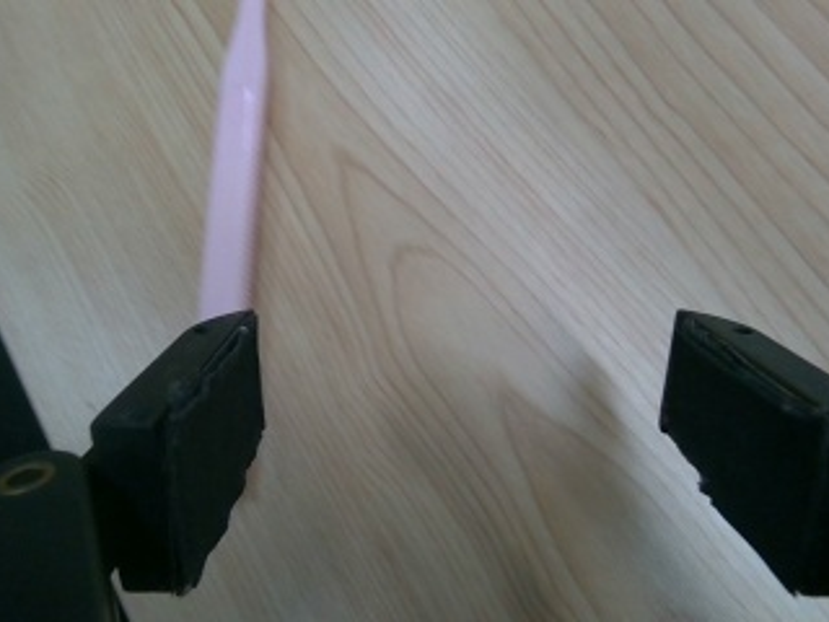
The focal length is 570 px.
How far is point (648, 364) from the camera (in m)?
0.131
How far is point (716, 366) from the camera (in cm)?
8.1
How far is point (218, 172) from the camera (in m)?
0.146
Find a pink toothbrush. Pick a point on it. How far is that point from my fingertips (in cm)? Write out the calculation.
Where the fingertips would meet: at (458, 343), depth ≈ 11.2 cm
Pink toothbrush: at (242, 117), depth ≈ 14.8 cm
Forward = object depth - fingertip depth = 14.8 - 11.2 = 3.6 cm
Right of the fingertips ≈ -5.4 cm
Down from the fingertips ≈ -5.7 cm
Total distance = sqrt(forward^2 + right^2 + down^2) = sqrt(3.6^2 + (-5.4)^2 + (-5.7)^2) = 8.6 cm
